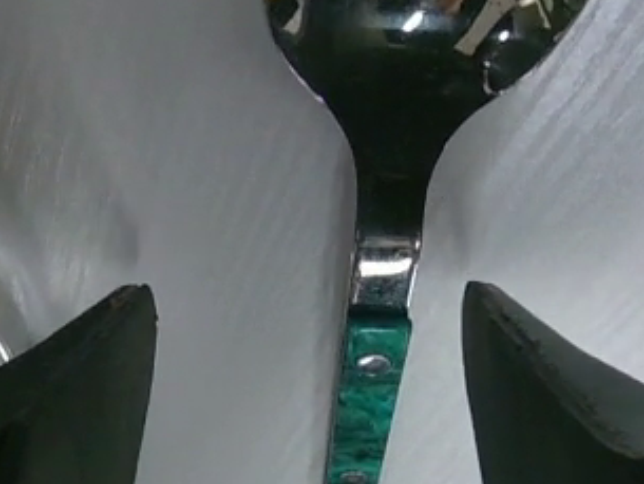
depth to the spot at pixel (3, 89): 12.4 centimeters
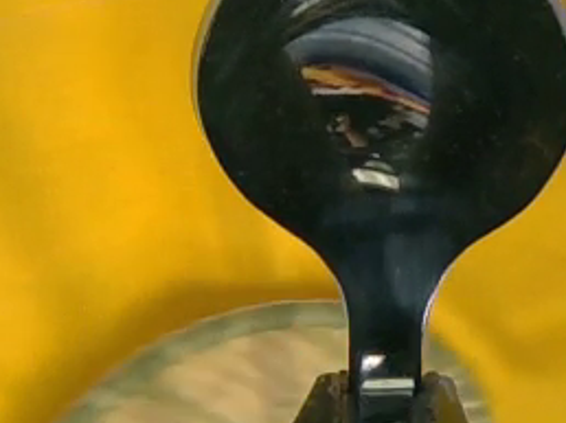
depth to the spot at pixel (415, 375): 12.8 centimeters
